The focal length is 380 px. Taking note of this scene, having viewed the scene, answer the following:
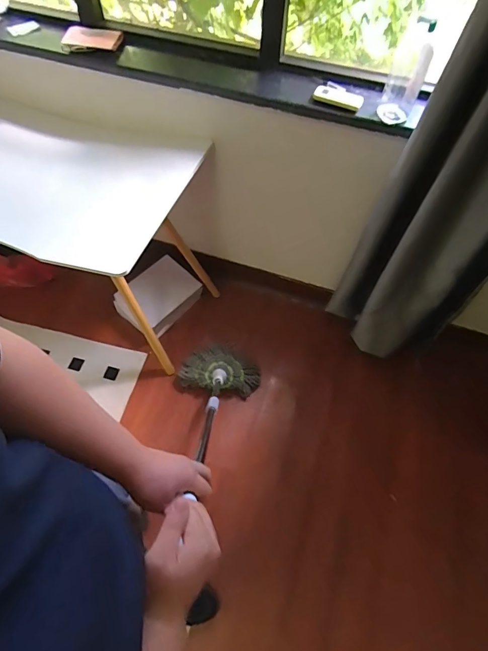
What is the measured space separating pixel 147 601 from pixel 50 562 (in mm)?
160

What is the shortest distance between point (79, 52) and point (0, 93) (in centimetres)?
41.4

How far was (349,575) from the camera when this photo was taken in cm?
118.5

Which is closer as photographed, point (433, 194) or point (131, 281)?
point (433, 194)

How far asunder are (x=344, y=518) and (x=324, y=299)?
2.709ft

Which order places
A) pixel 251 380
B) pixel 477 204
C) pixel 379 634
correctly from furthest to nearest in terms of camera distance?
pixel 251 380 > pixel 379 634 > pixel 477 204

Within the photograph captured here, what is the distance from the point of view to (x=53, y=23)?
44.24 inches

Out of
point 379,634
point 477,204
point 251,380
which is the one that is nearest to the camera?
point 477,204

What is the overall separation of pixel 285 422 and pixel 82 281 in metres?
1.04

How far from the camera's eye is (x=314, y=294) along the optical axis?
5.208ft

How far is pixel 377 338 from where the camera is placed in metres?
1.43

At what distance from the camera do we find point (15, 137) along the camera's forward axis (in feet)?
4.03

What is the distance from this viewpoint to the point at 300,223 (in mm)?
1377

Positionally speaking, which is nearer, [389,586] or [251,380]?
[389,586]

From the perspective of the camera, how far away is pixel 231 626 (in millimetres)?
1130

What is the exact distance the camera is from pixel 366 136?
1.00m

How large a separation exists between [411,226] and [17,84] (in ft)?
4.29

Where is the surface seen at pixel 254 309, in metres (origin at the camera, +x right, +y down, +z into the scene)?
(0.047, -0.070, 1.620)

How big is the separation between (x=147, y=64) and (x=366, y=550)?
165.4cm

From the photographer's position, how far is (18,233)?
4.550 ft

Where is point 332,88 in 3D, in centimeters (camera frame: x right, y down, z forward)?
(23.8, -63.6, 101.0)

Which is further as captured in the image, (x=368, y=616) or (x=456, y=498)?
(x=456, y=498)

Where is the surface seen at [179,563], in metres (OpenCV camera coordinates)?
(-0.066, 0.243, 0.385)
